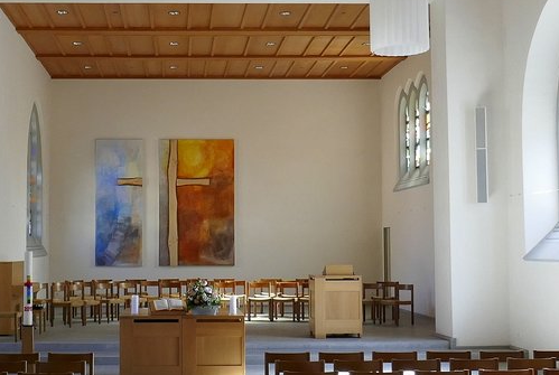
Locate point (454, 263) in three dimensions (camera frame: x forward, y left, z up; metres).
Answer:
(14.76, -2.25, -0.97)

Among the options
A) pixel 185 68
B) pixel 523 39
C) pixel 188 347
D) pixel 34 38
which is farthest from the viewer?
pixel 185 68

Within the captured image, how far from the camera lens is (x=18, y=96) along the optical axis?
18.5 m

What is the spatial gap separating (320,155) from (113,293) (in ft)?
19.8

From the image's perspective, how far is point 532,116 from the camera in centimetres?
1420

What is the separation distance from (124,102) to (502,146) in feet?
36.9

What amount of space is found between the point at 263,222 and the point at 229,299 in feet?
30.6

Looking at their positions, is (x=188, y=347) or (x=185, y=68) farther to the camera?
(x=185, y=68)

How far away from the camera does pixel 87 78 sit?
23916mm

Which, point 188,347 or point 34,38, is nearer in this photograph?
point 188,347

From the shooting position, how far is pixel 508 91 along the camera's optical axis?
14732 mm

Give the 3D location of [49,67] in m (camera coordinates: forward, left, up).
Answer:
(22.58, 4.71, 2.45)

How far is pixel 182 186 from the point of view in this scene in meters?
24.1

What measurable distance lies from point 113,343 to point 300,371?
678 centimetres

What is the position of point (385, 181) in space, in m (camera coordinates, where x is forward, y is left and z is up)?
(23.85, -2.23, 0.13)

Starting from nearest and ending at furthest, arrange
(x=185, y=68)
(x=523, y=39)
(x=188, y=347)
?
(x=188, y=347) → (x=523, y=39) → (x=185, y=68)

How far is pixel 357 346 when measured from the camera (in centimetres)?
1452

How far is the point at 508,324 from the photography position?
1493 cm

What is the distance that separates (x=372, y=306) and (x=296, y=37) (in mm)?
4815

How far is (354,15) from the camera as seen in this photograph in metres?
17.9

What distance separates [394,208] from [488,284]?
7.93m

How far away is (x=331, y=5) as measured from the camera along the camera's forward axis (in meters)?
17.1

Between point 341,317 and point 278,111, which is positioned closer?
point 341,317
